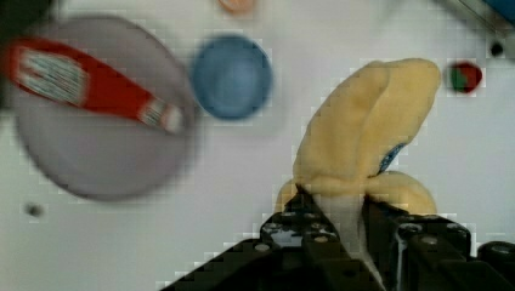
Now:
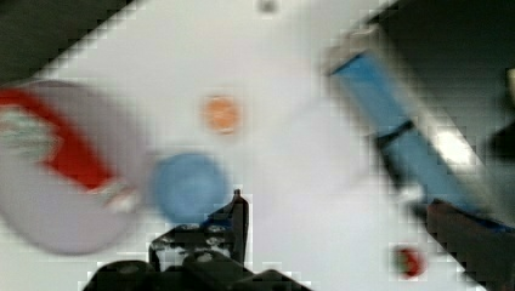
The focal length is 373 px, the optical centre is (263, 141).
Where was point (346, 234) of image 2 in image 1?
out of view
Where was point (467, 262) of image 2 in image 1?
on the gripper
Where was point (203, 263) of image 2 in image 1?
on the gripper
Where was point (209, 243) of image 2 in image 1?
on the gripper
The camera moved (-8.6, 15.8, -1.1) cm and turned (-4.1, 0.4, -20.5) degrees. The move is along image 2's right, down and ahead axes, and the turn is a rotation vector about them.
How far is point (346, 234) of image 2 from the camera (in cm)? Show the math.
In image 1: out of view, so can't triangulate
Depth ≈ 52.1 cm
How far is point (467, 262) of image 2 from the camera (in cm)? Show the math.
In image 1: it moves with the camera, so can't triangulate
Depth ≈ 14.0 cm
